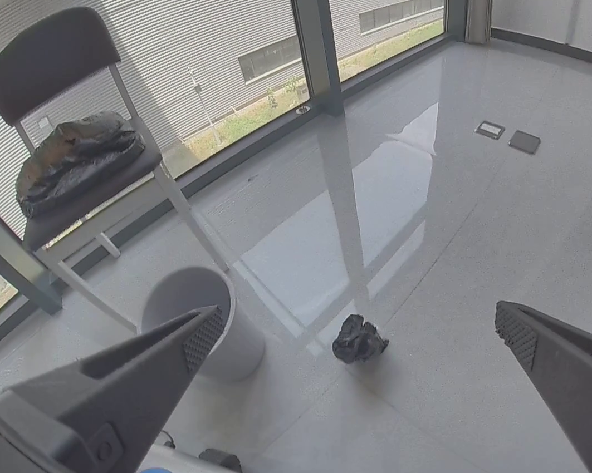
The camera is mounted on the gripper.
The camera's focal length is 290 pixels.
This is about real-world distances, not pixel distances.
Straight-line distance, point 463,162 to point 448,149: 97 millimetres.
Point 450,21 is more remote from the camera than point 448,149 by 632 millimetres.
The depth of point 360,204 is 974 millimetres.
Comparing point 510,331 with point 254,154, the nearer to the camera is point 510,331.
